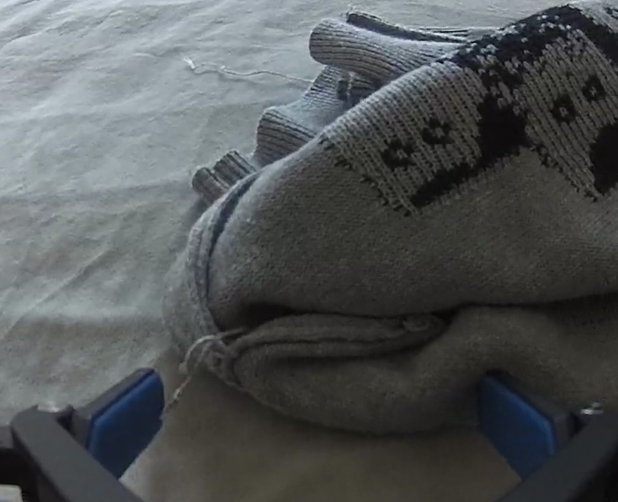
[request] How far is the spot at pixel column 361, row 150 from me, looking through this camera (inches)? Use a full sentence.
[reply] The estimated depth of the spot at pixel column 361, row 150 from the camera is 5.9 inches.
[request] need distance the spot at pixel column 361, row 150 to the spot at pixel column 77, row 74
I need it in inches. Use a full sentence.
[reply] From the spot at pixel column 361, row 150 to the spot at pixel column 77, row 74 it is 8.1 inches.
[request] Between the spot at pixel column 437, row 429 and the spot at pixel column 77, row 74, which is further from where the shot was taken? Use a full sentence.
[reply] Between the spot at pixel column 77, row 74 and the spot at pixel column 437, row 429, the greater distance from the camera belongs to the spot at pixel column 77, row 74.
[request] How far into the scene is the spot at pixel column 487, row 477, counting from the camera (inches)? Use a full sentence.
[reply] The photo places the spot at pixel column 487, row 477 at a depth of 5.7 inches.
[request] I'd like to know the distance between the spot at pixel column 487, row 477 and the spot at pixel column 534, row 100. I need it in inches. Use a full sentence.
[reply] As the crow flies, the spot at pixel column 487, row 477 to the spot at pixel column 534, row 100 is 4.4 inches.
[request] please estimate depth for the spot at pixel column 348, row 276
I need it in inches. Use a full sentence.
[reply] The photo places the spot at pixel column 348, row 276 at a depth of 5.8 inches.
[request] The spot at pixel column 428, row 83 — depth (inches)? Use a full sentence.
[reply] The spot at pixel column 428, row 83 lies at roughly 6.1 inches from the camera.
